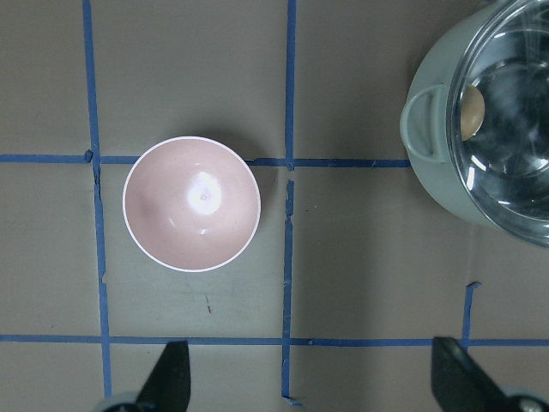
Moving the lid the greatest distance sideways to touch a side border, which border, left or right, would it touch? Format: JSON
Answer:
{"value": "left"}
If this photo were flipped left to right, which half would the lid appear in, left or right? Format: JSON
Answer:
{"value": "left"}
